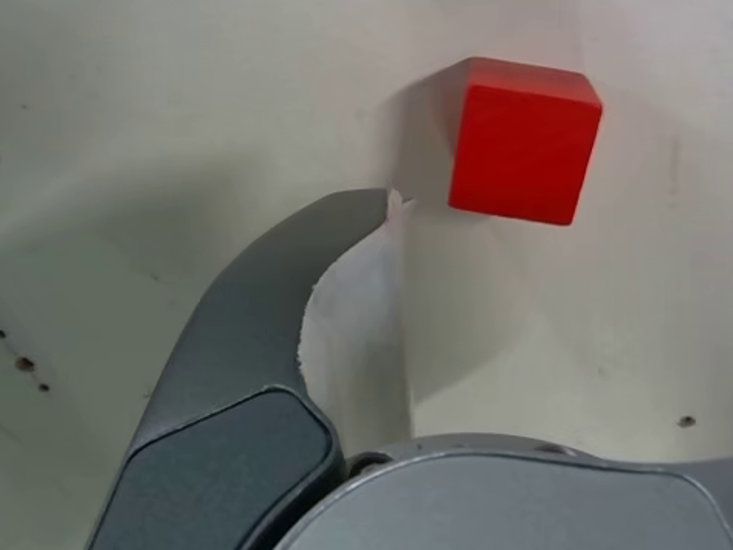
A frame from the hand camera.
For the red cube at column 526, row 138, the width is four centimetres.
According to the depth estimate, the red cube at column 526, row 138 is eighteen centimetres from the camera.
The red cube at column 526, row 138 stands four centimetres high.
